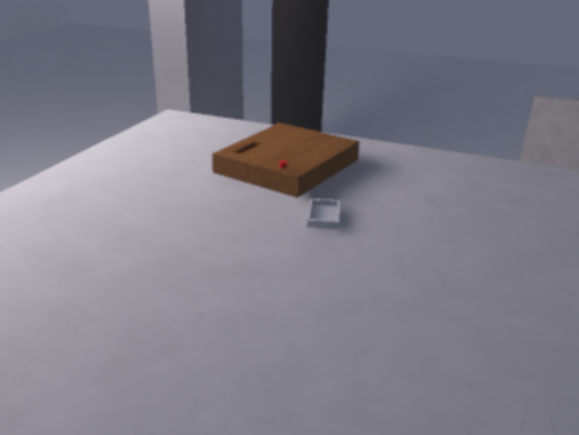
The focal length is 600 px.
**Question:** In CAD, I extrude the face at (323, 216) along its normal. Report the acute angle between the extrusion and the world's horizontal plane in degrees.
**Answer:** 85

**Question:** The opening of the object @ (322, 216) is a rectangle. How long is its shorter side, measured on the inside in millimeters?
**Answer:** 37

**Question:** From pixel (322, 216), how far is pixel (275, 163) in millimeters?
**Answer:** 139

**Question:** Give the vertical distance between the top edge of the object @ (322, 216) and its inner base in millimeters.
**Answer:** 8

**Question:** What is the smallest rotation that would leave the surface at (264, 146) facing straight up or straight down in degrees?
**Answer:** 1

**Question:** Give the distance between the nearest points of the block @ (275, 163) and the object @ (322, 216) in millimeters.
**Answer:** 31

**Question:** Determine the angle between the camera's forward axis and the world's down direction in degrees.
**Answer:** 63

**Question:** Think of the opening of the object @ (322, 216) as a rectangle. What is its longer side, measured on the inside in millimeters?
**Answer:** 62

